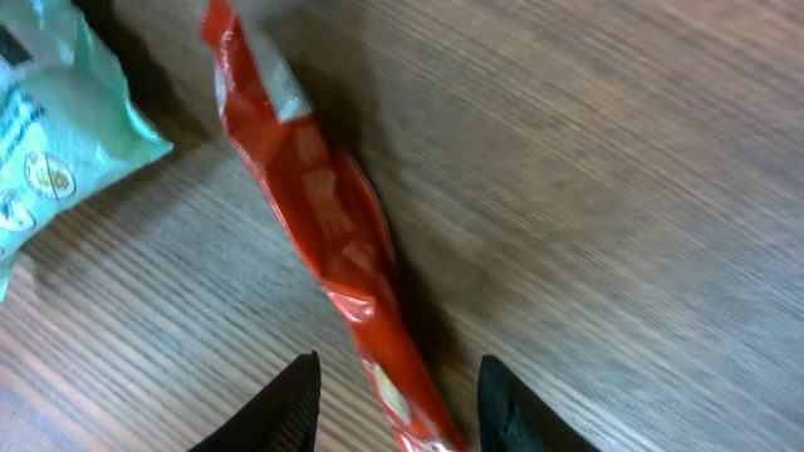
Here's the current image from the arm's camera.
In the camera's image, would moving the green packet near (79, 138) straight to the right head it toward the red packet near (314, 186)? yes
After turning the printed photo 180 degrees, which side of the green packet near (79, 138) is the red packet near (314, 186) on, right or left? left
